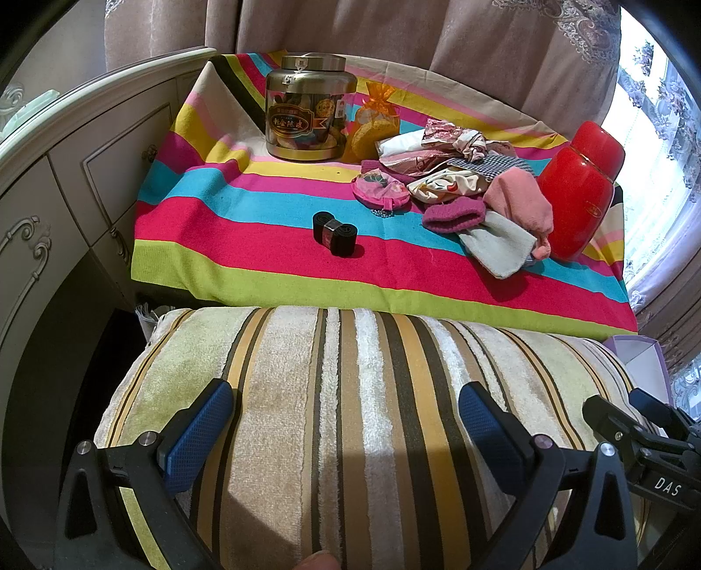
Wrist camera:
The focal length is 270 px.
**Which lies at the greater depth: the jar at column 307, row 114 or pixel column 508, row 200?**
It would be the jar at column 307, row 114.

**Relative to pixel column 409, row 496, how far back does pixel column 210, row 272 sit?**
Looks like 14.1 centimetres.

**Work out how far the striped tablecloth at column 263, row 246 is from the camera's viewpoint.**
25.6 centimetres, roughly.

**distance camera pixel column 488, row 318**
About 24.6 centimetres.

